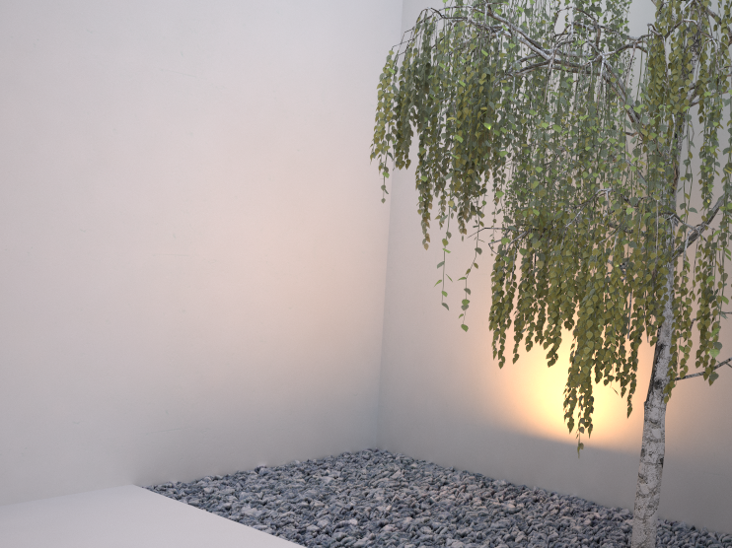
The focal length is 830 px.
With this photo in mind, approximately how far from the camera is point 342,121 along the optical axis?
5.19 metres

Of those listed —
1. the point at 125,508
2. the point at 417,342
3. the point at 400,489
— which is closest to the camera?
the point at 125,508

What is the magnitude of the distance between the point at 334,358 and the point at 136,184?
1.46m

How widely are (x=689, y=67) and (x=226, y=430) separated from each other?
326cm

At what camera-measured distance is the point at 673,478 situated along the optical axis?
3776 mm

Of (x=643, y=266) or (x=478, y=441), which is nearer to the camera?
(x=643, y=266)

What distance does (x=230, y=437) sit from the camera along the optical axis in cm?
484

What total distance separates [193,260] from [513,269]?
2.32m

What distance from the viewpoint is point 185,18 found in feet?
15.1

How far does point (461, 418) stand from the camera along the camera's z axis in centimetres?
490

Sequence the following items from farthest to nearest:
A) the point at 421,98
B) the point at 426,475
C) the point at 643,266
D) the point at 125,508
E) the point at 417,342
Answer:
the point at 417,342
the point at 426,475
the point at 125,508
the point at 421,98
the point at 643,266

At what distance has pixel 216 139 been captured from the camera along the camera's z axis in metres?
4.72

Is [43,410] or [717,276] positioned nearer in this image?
[717,276]

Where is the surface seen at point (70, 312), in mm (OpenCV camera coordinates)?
(-1258, 193, 4329)

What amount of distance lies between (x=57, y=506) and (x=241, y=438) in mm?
968

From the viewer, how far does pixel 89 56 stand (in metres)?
4.34

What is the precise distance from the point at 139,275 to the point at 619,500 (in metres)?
2.59

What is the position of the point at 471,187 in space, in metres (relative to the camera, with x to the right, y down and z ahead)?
(0.36, -0.31, 3.05)

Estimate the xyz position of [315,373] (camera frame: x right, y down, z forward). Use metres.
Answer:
(-0.27, 0.58, 5.15)

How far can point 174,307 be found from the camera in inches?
182

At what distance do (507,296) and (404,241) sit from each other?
2.58 metres

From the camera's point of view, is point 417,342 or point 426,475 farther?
point 417,342

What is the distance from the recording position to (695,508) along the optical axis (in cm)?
367
